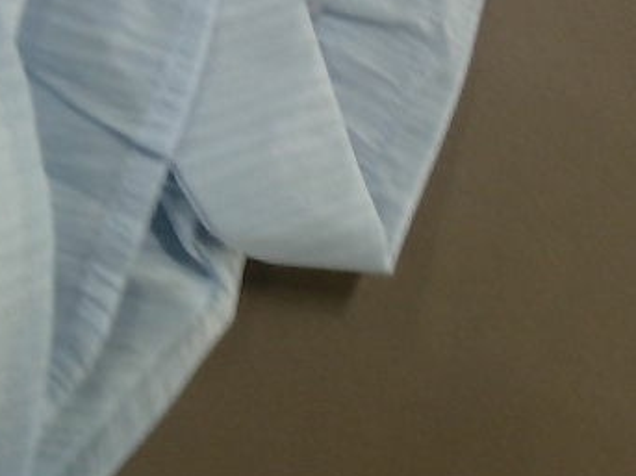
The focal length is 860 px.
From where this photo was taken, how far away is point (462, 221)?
That's 23.3 centimetres.
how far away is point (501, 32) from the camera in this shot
Around 24.1 centimetres.
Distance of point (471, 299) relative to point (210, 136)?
Just about 8.2 centimetres.
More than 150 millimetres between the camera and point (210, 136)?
yep
